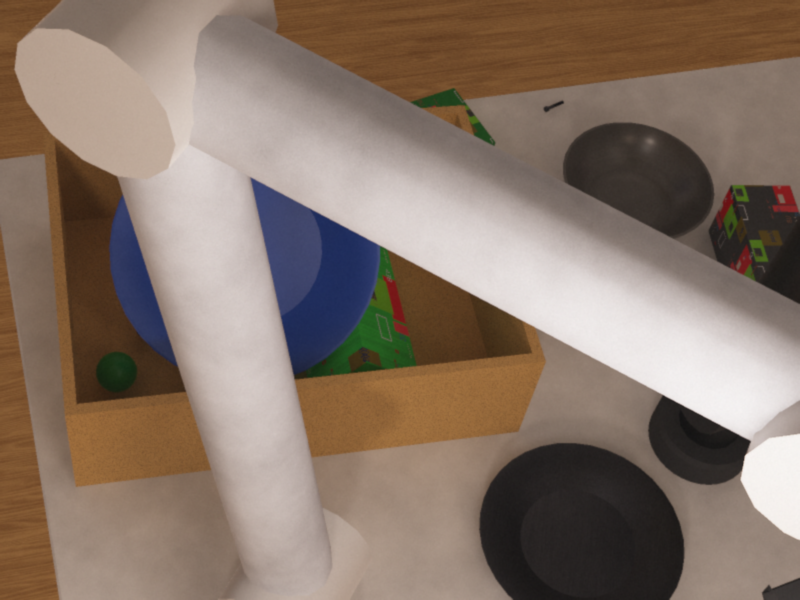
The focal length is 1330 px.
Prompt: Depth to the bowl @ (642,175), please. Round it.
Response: 56 in

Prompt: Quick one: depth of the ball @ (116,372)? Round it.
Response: 46 in

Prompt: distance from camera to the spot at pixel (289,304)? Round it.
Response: 46 in

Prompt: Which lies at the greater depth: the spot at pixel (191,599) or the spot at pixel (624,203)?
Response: the spot at pixel (624,203)

